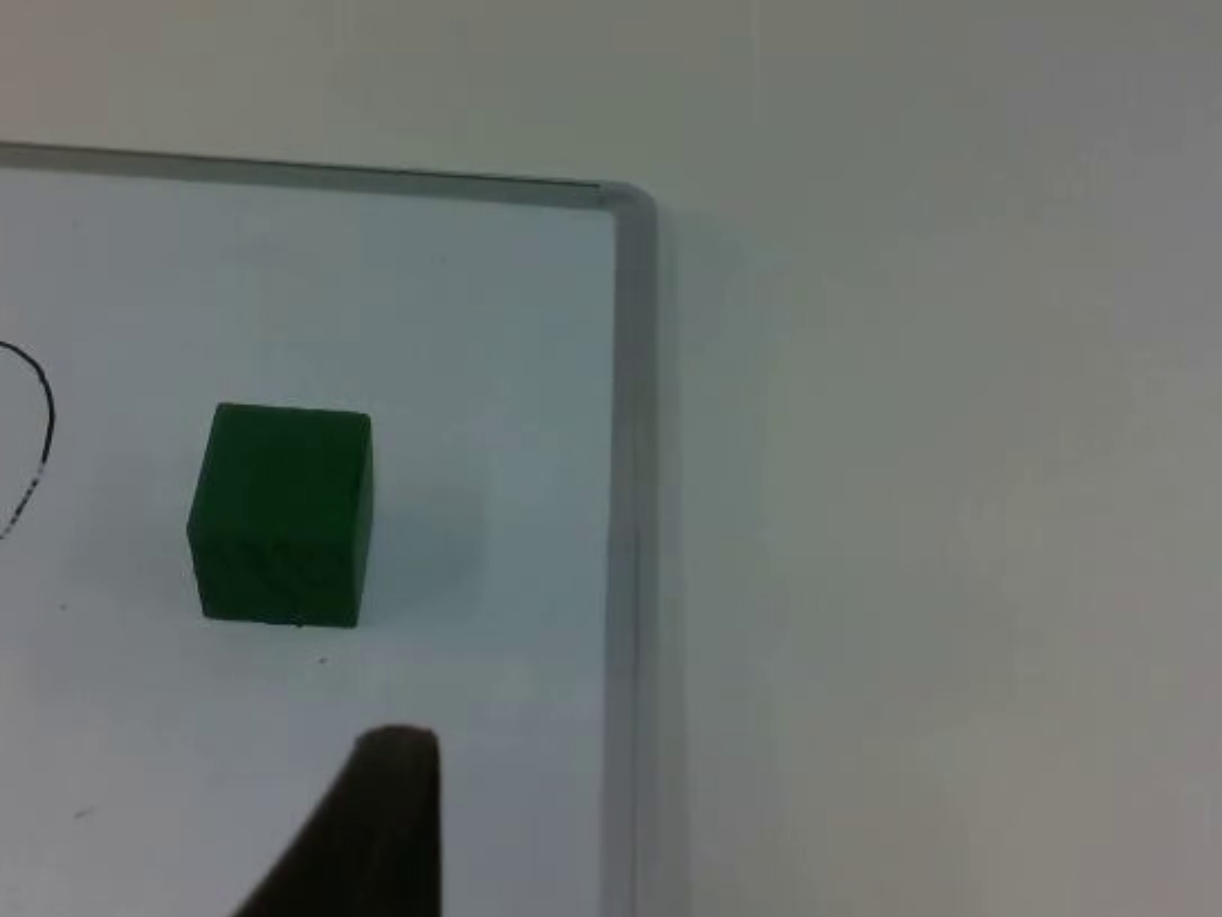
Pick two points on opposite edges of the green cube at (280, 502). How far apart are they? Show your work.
Real span ≈ 6.9 cm
Endpoints: (272, 624), (287, 407)
Span in the image = √((287 − 272)² + (624 − 407)²) = 218 px
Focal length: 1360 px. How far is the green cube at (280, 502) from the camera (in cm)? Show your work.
Distance = focal length × real span ÷ span in the image = 1360 × 6.9 ÷ 218 = 43.0 cm
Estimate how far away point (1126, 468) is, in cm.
49.0
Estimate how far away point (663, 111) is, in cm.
62.3
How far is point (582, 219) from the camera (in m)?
0.567
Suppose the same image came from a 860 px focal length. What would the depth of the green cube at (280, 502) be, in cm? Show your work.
Distance = focal length × real span ÷ span in the image = 860 × 6.9 ÷ 218 = 27.2 cm
